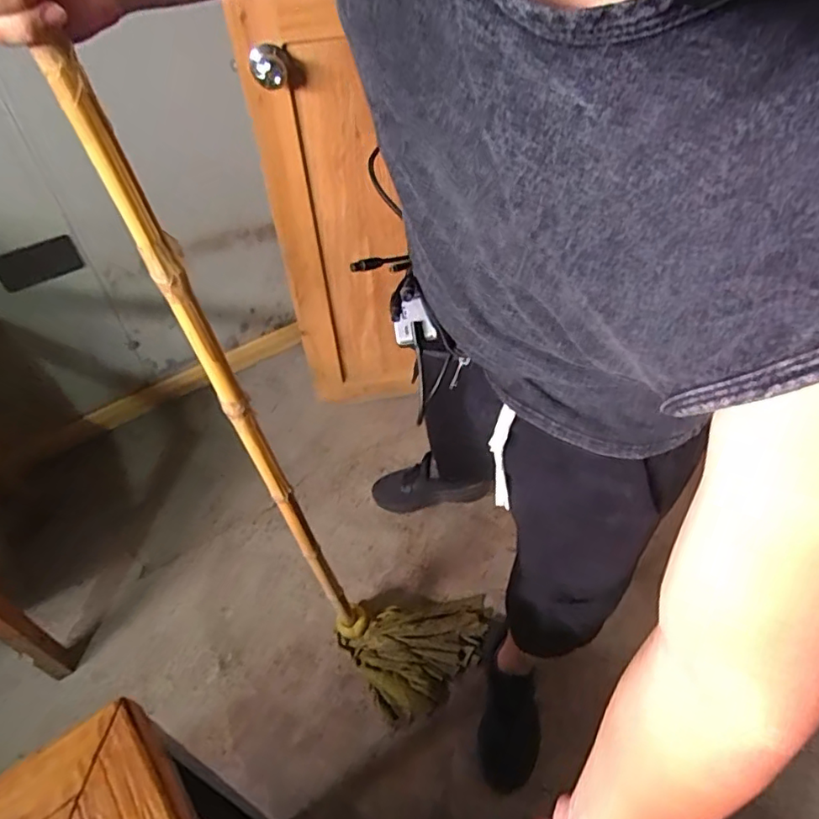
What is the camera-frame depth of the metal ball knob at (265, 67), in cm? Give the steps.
Edge pixels: (270, 43), (270, 91)
Real size parallel to the image plane ~ 8.6 cm
Apparent size = 91 - 43 = 48 px
Focal length ~ 570 px
Depth = focal length * real size / apparent size = 570 * 8.6 / 48 = 102.1 cm
